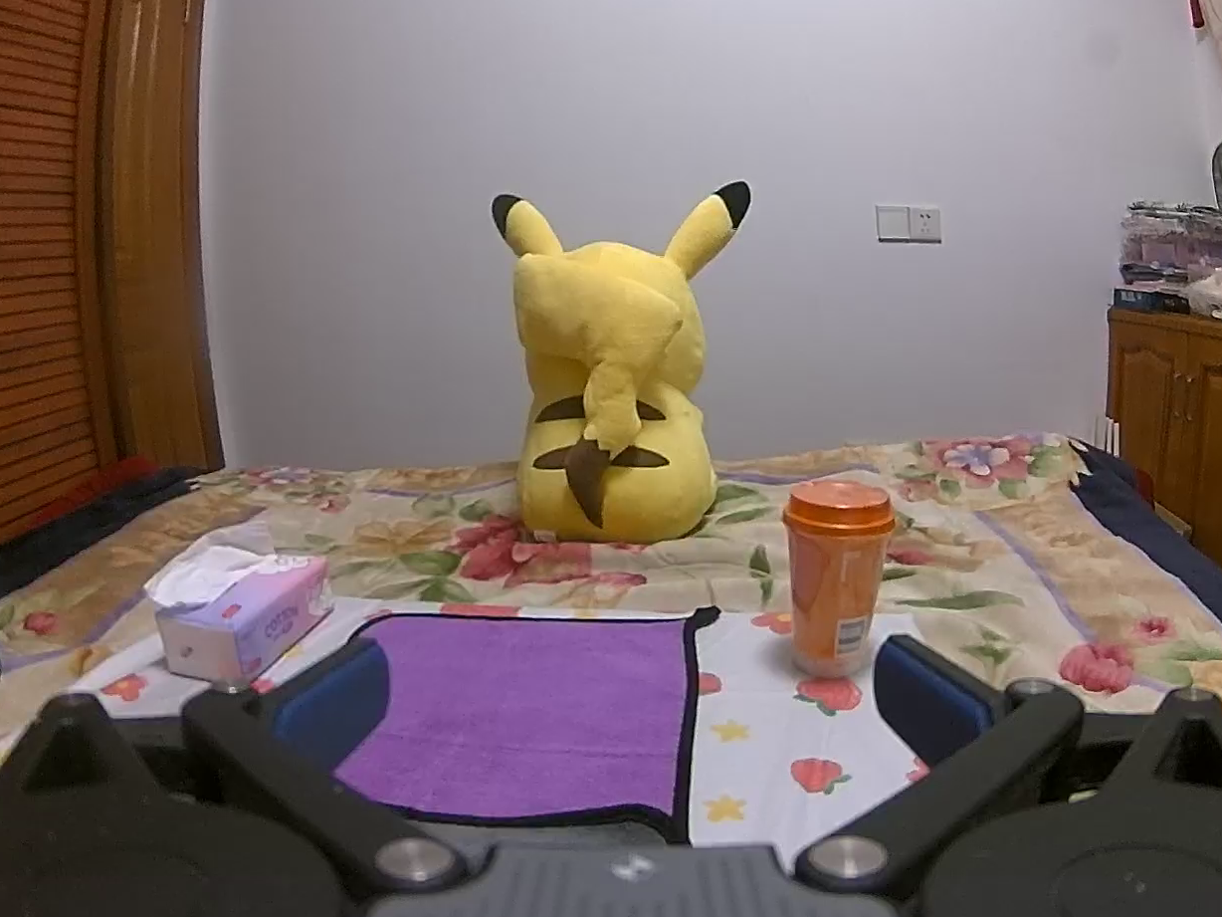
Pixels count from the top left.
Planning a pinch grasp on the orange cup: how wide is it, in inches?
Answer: 2.5
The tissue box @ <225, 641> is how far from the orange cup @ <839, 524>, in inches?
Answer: 18.2
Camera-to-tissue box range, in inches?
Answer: 19.3
